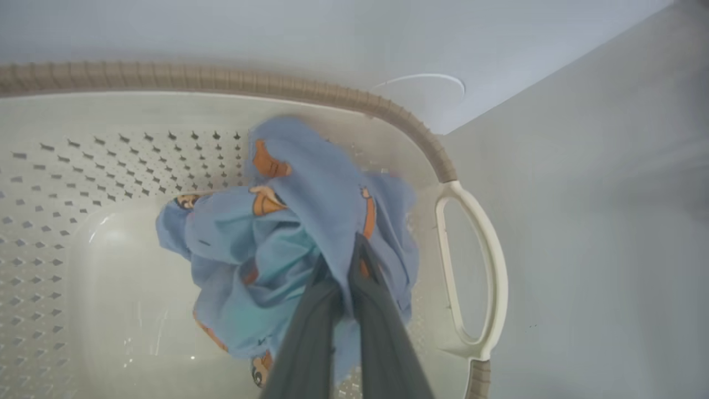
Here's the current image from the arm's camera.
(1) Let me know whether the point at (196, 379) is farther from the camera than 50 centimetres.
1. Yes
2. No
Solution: 2
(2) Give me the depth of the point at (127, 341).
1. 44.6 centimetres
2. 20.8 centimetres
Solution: 2
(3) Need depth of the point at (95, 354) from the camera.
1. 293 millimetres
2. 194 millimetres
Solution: 2
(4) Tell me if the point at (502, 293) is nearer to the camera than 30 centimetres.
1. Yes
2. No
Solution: 1
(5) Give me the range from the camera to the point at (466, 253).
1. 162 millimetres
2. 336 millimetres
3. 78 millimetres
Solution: 2
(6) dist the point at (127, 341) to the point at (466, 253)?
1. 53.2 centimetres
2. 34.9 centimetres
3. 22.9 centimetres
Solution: 2
